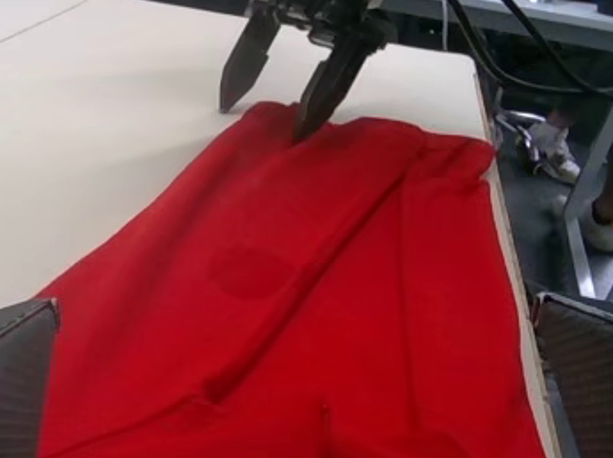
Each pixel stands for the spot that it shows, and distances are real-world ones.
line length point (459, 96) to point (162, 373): 41.5 cm
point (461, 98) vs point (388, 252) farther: Point (461, 98)
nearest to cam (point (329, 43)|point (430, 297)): Point (430, 297)
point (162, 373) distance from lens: 23.1 cm
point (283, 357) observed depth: 25.3 cm
